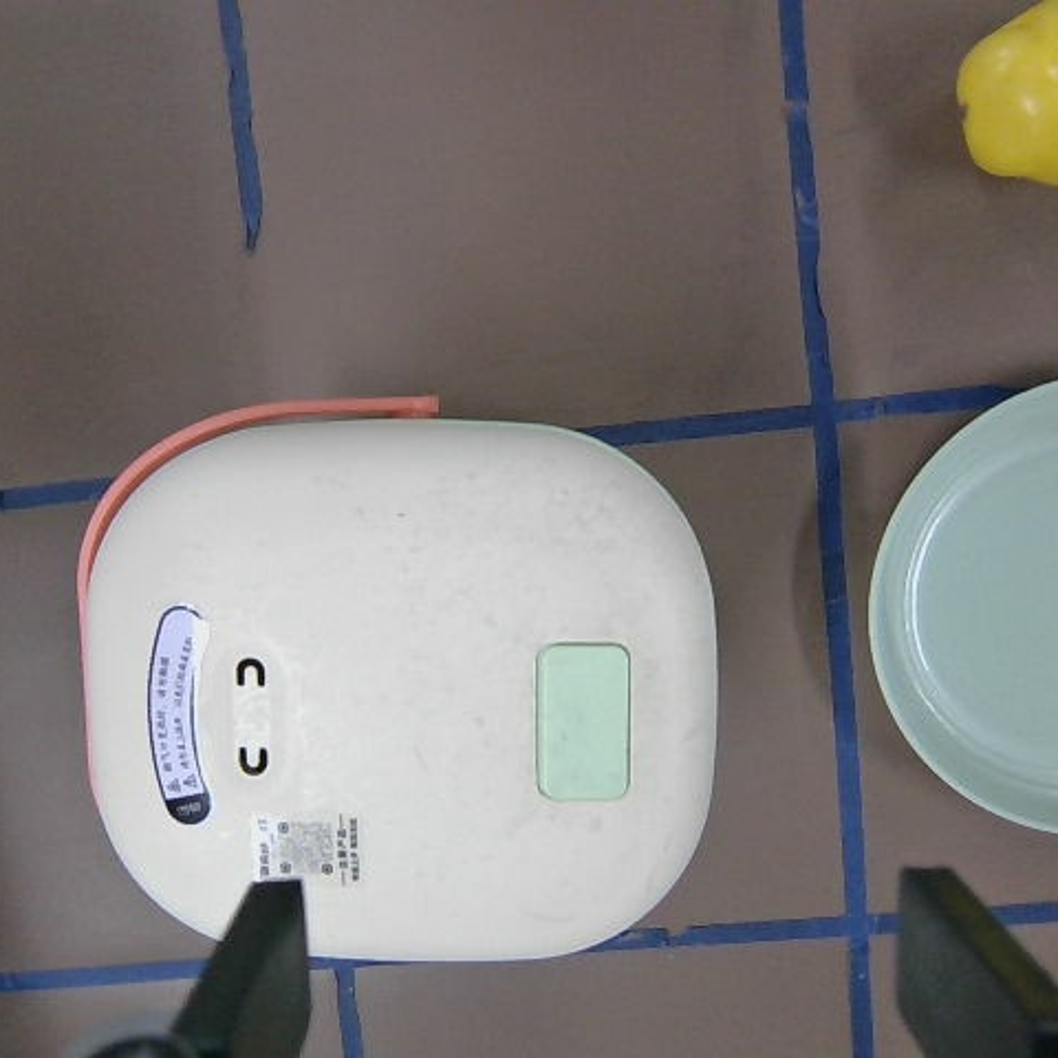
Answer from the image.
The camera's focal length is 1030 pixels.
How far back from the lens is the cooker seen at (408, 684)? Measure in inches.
11.3 in
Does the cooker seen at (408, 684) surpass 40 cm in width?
No
